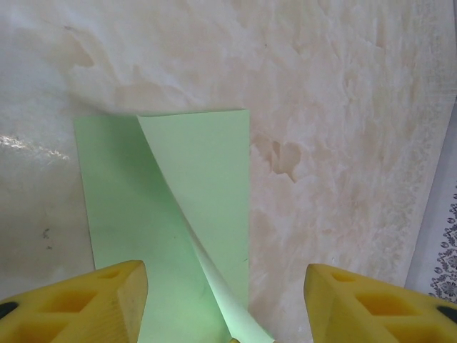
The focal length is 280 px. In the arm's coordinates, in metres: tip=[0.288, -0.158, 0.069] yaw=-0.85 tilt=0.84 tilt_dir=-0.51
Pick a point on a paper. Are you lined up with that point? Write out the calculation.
Paper: at (137, 221)
Going straight down, the gripper lands at: (139, 229)
Gap right in the image ≈ 0.000 m
Gap up in the image ≈ 0.004 m
Image right, in the arm's axes = (cos(yaw), sin(yaw)) = (cos(-0.85), sin(-0.85)) = (0.660, -0.751)
Image up, in the arm's axes = (-sin(yaw), cos(yaw)) = (0.751, 0.660)
Move = gap right · image right + gap up · image up = 0.000 · (0.660, -0.751) + 0.004 · (0.751, 0.660) = (0.003, 0.003) m
Goal = tip + move = (0.288, -0.158) + (0.003, 0.003) = (0.291, -0.155) m
Distance to move = √(0.003² + 0.003²) = 0.004 m
Lined up (within 0.02 m)? 0.004 < 0.02, so yes
